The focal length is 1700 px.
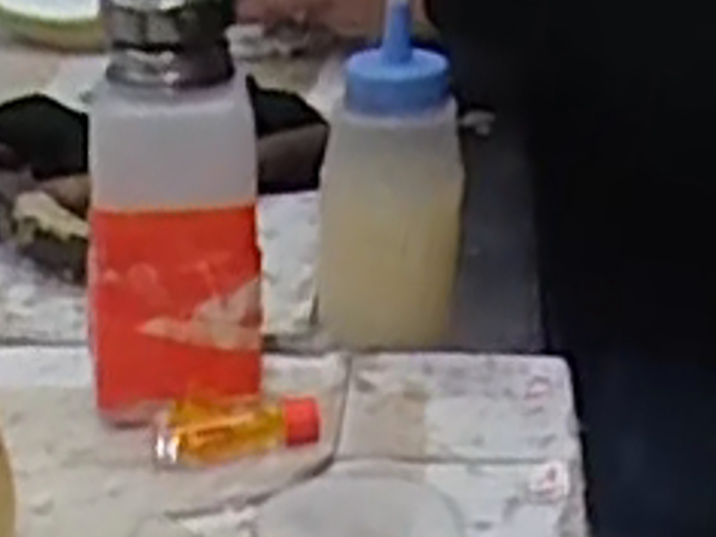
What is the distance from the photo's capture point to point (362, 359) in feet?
1.921

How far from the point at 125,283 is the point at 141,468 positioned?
57mm

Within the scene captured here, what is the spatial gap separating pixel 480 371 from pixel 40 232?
0.594 ft

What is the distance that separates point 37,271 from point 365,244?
0.144 meters

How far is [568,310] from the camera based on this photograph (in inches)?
47.70

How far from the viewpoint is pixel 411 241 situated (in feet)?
1.905

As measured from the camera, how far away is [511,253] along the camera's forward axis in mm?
731

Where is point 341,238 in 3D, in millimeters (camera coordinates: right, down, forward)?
(-6, -10, 583)

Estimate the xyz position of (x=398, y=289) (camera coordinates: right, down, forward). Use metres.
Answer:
(0.014, 0.007, 0.580)

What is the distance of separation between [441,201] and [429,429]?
0.087 metres

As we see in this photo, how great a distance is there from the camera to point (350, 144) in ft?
1.888

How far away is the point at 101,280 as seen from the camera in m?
0.524

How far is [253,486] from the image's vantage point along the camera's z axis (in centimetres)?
50.6

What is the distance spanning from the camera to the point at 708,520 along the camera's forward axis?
3.063 feet

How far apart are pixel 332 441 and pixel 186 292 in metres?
0.064

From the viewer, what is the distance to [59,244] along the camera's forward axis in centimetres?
64.2

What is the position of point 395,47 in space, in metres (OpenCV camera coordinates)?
(0.012, -0.072, 0.571)
